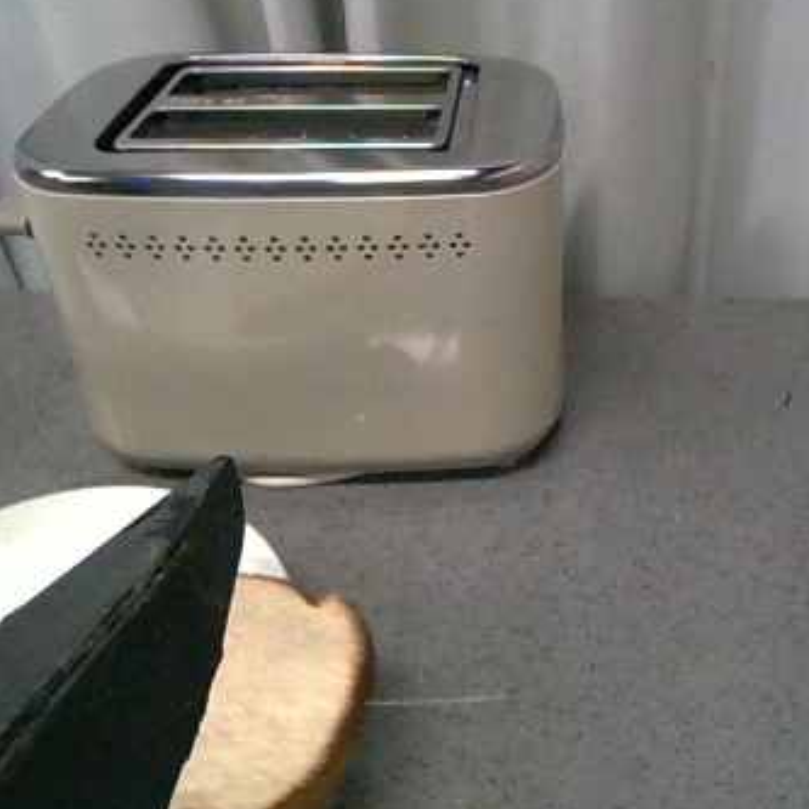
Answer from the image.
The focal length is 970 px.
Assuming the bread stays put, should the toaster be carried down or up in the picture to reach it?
Down
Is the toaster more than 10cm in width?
Yes
